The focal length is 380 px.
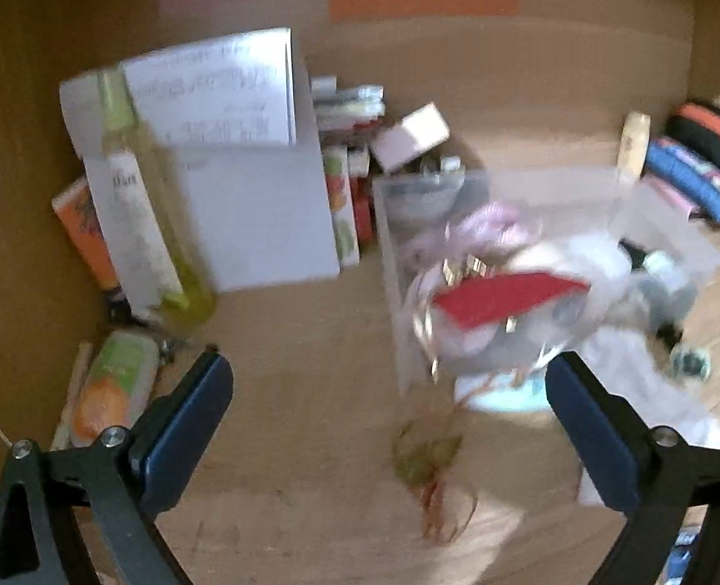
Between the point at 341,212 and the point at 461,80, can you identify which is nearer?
the point at 341,212

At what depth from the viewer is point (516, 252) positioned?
243 millimetres

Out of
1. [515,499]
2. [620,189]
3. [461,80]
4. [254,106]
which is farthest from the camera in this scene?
[461,80]

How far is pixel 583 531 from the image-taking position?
0.154m

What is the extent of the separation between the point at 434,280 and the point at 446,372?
0.205 feet

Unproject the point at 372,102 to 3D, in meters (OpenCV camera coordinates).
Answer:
(0.009, -0.159, 0.294)

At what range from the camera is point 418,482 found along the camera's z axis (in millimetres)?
198

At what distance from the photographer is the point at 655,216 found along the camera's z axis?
10.45 inches

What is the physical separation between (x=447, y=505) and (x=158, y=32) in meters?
0.469

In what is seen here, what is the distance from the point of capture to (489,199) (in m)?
0.330

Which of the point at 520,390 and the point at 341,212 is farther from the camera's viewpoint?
the point at 341,212

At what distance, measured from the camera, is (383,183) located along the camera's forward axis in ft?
1.014

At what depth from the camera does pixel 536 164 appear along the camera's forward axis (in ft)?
1.423

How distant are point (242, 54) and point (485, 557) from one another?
1.022ft

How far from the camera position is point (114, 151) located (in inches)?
8.34

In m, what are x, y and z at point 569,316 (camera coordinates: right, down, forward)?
(0.131, 0.018, 0.214)

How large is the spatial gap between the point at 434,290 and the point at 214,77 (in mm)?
187

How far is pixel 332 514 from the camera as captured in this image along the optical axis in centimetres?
18.9

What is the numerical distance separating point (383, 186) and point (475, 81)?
0.187 meters

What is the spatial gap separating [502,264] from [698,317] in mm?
205

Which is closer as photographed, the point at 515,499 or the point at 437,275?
the point at 515,499

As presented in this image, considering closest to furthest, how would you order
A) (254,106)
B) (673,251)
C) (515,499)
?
(515,499), (254,106), (673,251)

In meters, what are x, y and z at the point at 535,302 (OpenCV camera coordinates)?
(0.084, 0.006, 0.170)
